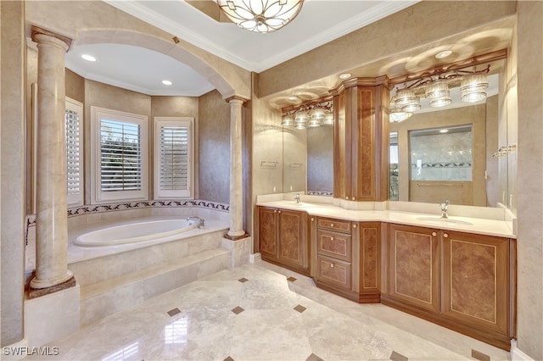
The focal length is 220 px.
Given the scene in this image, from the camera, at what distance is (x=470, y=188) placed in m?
2.34

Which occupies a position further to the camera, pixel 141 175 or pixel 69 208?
pixel 141 175

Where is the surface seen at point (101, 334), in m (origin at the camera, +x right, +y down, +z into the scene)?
(-1.44, 1.30, 1.86)

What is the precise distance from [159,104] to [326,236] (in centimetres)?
402

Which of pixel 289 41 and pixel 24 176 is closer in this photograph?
pixel 24 176

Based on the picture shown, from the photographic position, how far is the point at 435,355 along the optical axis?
5.37 ft

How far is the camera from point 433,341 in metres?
1.77

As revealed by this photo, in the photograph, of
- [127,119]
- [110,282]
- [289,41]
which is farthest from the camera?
[127,119]

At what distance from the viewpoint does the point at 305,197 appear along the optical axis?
3.67 m

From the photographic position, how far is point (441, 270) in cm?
193

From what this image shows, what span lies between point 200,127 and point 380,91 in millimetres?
3280

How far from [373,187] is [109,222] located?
4.27 meters

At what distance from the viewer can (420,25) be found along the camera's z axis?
2.03 metres

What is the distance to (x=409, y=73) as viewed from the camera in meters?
2.53

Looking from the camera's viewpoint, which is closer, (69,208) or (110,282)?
(110,282)

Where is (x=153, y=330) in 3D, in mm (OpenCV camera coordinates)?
(-1016, 1302, 1910)

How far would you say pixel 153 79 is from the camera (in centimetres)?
382

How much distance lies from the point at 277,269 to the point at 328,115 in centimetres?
239

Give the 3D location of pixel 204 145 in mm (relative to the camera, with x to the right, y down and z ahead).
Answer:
(-1343, -701, 4398)

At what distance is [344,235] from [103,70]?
4337mm

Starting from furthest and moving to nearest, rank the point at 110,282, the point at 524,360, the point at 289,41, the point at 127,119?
the point at 127,119
the point at 289,41
the point at 110,282
the point at 524,360

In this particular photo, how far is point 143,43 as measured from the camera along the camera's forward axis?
238 centimetres

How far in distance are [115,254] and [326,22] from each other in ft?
11.2
